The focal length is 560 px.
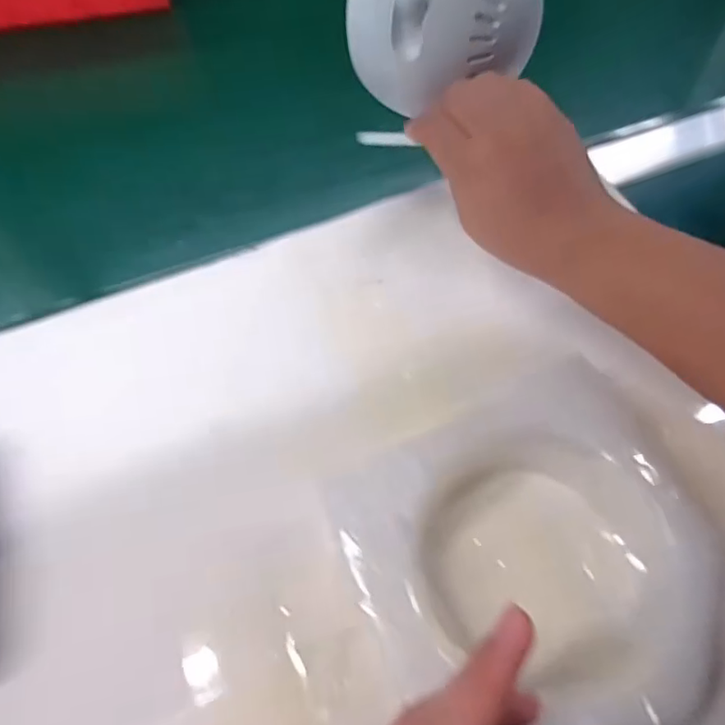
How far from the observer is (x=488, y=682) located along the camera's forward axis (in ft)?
0.534

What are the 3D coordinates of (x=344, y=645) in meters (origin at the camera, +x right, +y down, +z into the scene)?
(-0.007, 0.120, 0.248)

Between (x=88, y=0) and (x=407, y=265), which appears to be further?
(x=88, y=0)

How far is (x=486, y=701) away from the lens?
0.161m

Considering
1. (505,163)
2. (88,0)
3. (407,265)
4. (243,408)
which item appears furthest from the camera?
(88,0)

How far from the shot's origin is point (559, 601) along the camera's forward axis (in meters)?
0.259

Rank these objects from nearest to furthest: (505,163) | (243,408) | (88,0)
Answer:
(505,163)
(243,408)
(88,0)

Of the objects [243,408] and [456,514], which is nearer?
[456,514]

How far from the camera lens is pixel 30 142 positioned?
470mm

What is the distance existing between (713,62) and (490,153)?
1.172m

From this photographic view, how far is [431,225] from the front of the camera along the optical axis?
35.7cm

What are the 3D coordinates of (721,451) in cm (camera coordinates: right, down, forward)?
(19.4, 4.8, 29.9)

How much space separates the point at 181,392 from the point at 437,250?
0.569 feet

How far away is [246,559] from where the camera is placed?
10.49 inches

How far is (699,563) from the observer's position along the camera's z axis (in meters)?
0.237

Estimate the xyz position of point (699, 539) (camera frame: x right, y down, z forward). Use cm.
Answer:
(14.7, 7.7, 24.4)

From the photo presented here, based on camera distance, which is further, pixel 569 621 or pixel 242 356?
pixel 242 356

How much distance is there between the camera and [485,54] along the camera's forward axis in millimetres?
287

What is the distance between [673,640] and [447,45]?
0.949 feet

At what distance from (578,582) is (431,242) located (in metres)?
0.207

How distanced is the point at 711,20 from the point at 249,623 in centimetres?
141.1

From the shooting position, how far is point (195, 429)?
0.307 metres

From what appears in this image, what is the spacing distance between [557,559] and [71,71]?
1.722 feet
